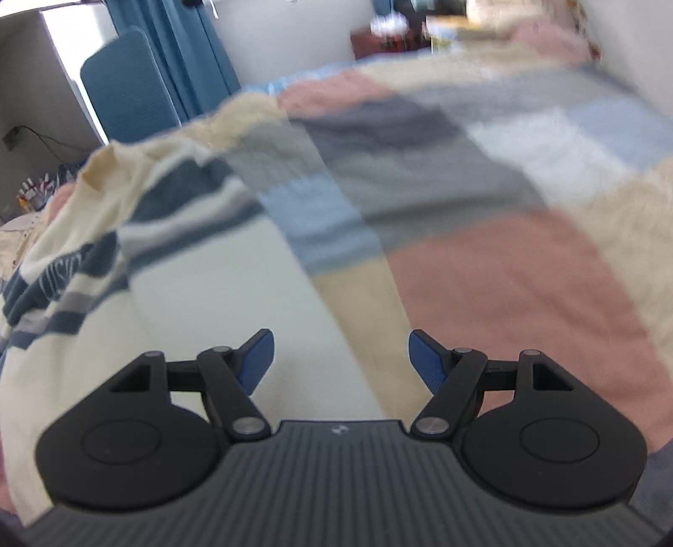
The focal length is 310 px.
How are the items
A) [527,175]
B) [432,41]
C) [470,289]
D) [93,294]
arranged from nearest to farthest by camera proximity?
1. [470,289]
2. [527,175]
3. [93,294]
4. [432,41]

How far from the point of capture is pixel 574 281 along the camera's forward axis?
0.588 ft

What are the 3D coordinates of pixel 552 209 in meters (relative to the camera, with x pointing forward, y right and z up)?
(0.220, 0.188, 0.054)

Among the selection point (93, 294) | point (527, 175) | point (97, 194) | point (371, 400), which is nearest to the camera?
point (371, 400)

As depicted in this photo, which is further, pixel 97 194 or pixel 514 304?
pixel 97 194

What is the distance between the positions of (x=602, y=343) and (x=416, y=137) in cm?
28.3

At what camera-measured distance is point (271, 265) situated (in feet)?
0.773

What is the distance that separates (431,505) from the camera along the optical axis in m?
0.037

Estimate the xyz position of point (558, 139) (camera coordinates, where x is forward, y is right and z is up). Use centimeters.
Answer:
(27.9, 26.8, 15.9)

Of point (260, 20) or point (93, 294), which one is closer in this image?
point (93, 294)

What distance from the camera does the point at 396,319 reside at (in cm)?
20.8

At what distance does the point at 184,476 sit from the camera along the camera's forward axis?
0.134ft

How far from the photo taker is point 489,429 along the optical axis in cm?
5.2

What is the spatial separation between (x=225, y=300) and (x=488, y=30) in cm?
163.1

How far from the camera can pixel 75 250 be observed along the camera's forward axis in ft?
1.186

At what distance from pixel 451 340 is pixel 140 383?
0.174 meters

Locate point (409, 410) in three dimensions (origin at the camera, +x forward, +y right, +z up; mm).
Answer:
(167, 42, -81)

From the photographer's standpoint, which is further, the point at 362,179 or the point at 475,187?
the point at 362,179

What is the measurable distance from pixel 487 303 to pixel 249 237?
197mm

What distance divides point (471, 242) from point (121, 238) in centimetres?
34.9

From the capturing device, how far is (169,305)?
0.739ft

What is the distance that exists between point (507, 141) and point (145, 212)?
421 mm

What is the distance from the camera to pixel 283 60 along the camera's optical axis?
1795 mm
